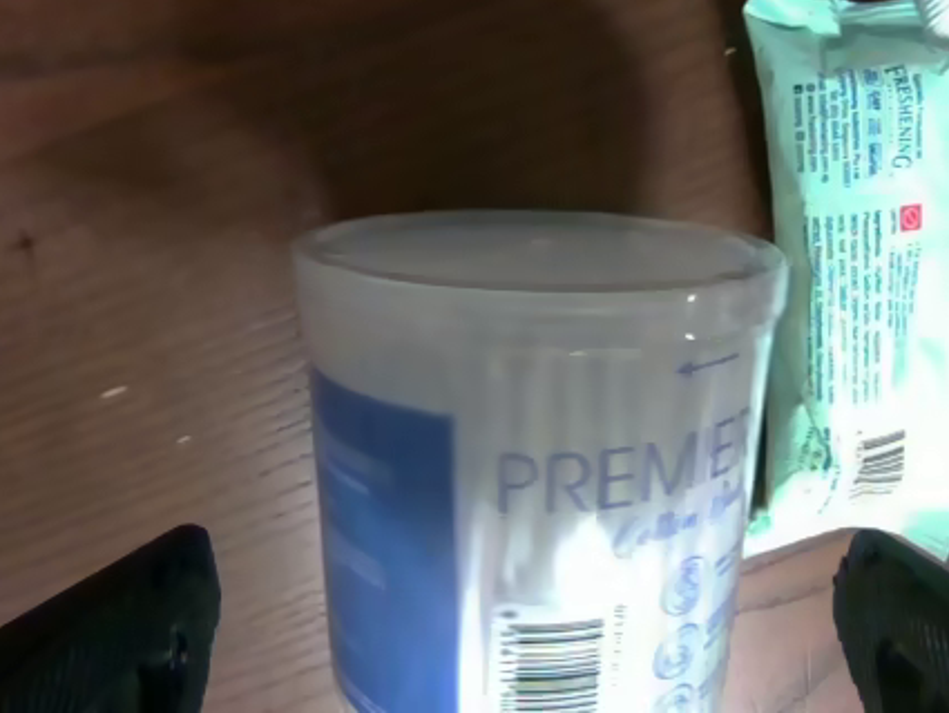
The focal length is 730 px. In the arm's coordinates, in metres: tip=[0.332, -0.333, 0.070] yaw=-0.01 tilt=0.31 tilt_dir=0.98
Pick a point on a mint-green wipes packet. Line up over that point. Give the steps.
Mint-green wipes packet: at (938, 246)
Spot straight below the gripper: (522, 568)
Error right in the image ≈ 0.091 m
Error up in the image ≈ 0.037 m
Image right, in the arm's axes = (cos(yaw), sin(yaw)) = (cos(-0.01), sin(-0.01)) = (1.000, -0.010)
Image up, in the arm's axes = (-sin(yaw), cos(yaw)) = (0.010, 1.000)
Move = error right × image right + error up × image up = 0.091 × (1.000, -0.010) + 0.037 × (0.010, 1.000) = (0.091, 0.036) m
Target = tip + move = (0.332, -0.333) + (0.091, 0.036) = (0.423, -0.297) m
Length of the move = √(0.091² + 0.036²) = 0.098 m
Lined up before the move (within 0.02 m)? 0.098 ≥ 0.02, so no
